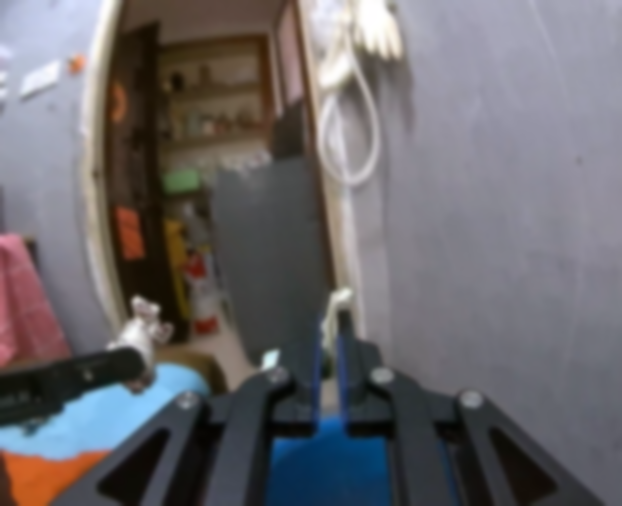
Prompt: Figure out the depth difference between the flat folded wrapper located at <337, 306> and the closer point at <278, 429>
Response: 56 mm

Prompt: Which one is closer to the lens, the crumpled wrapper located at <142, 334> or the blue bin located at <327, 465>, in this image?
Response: the crumpled wrapper

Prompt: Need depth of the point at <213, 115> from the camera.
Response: 1840 mm

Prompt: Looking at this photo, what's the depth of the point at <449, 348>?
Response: 617 mm

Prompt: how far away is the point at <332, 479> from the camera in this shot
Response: 321 mm

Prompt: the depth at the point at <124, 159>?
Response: 1277 mm

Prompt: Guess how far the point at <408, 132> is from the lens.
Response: 624 mm

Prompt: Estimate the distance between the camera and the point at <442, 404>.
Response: 67 mm

